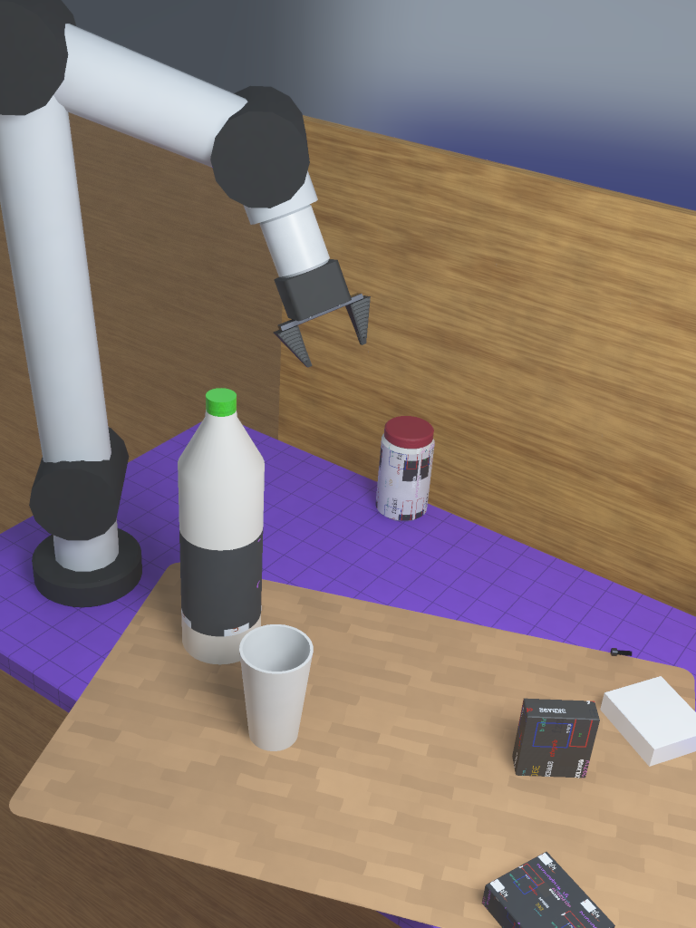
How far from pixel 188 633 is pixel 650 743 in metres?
0.496

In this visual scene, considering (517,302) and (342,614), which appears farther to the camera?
(517,302)

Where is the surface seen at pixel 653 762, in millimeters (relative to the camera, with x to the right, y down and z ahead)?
(310, 302, 1098)

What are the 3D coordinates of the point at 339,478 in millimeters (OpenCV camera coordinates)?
(-12, 20, 1528)

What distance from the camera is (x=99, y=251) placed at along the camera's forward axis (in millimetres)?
4394

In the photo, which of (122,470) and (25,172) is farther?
(122,470)

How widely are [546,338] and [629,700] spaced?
21.21 inches

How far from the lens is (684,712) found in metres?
1.131

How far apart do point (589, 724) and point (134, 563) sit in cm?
55.5

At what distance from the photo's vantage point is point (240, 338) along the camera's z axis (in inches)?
148.83

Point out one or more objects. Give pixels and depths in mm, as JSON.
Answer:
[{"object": "jar", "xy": [405, 468], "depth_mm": 1395}, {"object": "bottle", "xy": [220, 533], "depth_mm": 1096}]

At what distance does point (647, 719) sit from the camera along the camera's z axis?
112.0 cm

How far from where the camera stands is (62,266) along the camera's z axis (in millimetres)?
1067

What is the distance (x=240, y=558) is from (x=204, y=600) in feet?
0.215

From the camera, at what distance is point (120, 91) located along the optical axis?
1.001m

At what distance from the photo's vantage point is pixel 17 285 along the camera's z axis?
1.083 m

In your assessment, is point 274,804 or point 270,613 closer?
point 274,804

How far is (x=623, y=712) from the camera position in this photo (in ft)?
3.693
